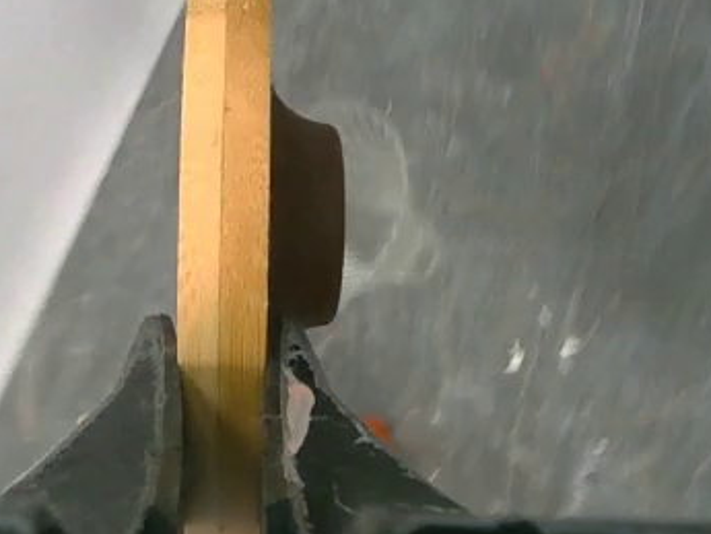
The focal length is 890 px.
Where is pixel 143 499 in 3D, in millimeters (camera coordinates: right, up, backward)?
(-18, -20, -76)

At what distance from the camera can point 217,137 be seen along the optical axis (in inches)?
4.55

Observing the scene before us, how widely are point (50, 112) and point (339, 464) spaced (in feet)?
1.911

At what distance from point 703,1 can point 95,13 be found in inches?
15.63

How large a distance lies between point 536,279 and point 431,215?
0.067 m

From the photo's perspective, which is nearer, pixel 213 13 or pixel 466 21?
pixel 213 13

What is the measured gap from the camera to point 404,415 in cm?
43.3

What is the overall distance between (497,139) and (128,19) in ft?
1.049

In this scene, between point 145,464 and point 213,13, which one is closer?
point 145,464

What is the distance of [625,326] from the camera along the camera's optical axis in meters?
0.381

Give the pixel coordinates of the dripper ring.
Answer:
(225, 201)

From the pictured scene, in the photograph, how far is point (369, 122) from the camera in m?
0.488

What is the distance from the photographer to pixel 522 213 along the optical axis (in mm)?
420

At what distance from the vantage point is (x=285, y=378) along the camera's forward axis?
0.373 ft

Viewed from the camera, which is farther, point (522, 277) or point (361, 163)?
point (361, 163)

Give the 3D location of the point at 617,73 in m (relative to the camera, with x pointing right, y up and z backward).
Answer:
(0.114, 0.086, -0.408)

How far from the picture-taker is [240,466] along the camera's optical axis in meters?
0.107

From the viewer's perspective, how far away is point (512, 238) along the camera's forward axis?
0.421 m
